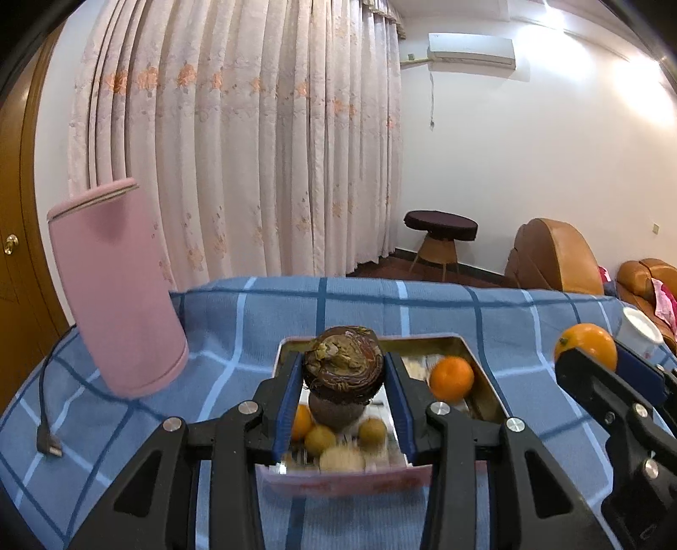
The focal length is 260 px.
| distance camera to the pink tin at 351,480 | 13.9cm |
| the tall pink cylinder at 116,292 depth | 18.0cm |
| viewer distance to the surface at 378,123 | 177.2cm |
